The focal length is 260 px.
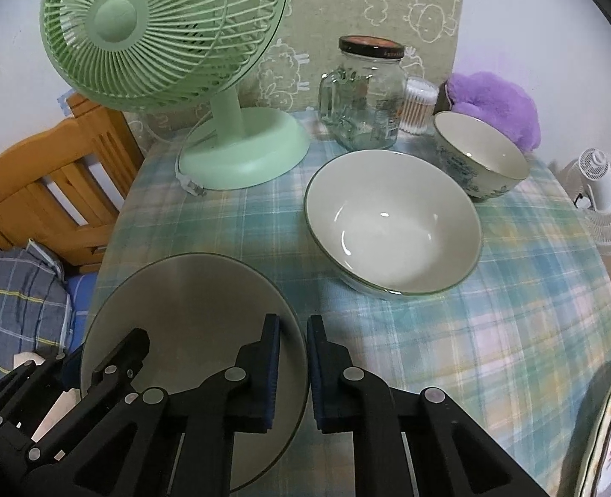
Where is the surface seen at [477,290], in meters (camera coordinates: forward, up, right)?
(0.206, -0.037, 0.161)

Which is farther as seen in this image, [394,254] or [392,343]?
[394,254]

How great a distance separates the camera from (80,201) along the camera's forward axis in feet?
1.408

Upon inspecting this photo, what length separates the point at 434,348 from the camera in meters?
0.180

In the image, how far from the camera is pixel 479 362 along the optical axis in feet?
0.554

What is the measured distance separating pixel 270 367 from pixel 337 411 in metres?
0.028

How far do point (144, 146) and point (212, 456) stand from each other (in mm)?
508

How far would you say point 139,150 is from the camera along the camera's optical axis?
1.290 feet

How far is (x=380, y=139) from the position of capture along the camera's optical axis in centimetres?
29.5

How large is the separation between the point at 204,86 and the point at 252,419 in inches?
8.61

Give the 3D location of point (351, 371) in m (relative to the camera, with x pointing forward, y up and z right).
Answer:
(0.078, -0.040, 0.015)

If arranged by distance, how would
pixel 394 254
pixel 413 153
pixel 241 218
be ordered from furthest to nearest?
1. pixel 413 153
2. pixel 241 218
3. pixel 394 254

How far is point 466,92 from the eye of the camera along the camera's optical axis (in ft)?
1.016

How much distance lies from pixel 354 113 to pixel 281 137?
9.4 centimetres

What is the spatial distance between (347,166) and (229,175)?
14.4cm

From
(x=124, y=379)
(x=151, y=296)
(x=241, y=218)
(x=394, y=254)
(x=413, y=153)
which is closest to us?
(x=124, y=379)

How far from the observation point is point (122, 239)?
9.65 inches

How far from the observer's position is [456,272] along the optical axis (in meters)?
0.150

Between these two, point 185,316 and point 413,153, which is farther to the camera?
point 413,153

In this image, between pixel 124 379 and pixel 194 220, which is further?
pixel 194 220

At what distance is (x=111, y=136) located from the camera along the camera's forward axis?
1.060 ft

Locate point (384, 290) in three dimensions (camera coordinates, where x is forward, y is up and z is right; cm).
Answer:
(13.6, -2.2, 4.2)

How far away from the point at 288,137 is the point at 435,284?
0.799 feet
